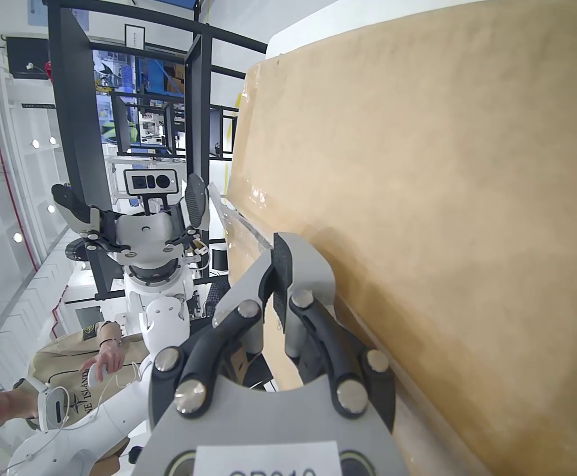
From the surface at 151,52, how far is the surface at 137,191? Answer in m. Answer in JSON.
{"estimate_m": 0.811}
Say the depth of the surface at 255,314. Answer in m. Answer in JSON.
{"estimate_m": 0.078}
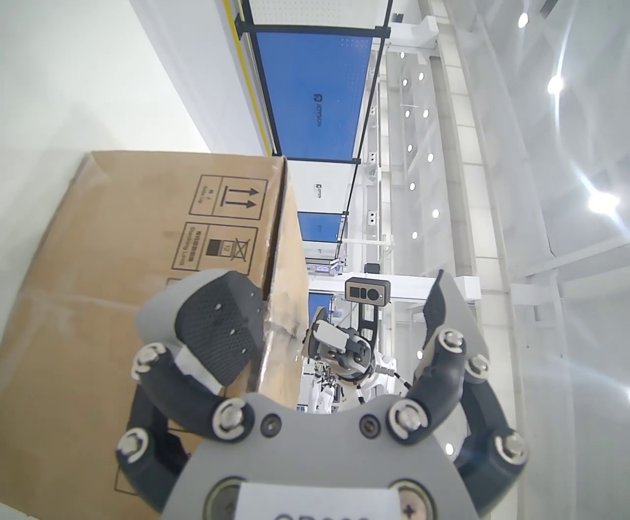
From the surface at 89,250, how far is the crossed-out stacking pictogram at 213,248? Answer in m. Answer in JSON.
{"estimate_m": 0.083}
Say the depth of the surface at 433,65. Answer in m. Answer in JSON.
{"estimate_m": 5.947}
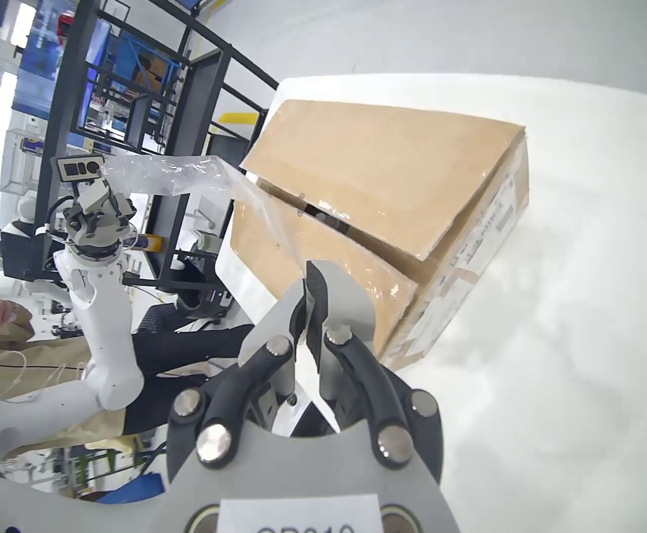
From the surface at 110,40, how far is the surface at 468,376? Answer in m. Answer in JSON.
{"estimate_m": 4.207}
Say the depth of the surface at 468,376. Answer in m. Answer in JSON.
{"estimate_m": 0.302}
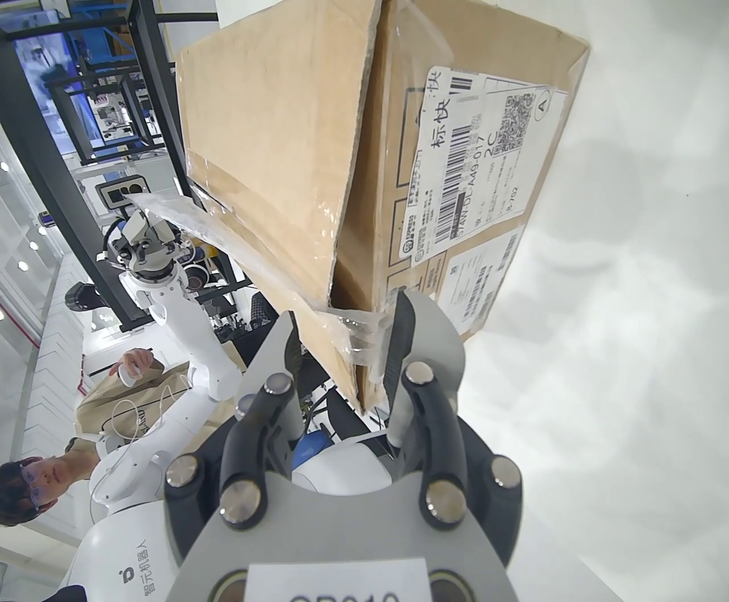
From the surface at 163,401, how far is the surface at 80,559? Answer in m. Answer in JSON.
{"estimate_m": 0.633}
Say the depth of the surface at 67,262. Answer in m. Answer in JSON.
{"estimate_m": 4.200}
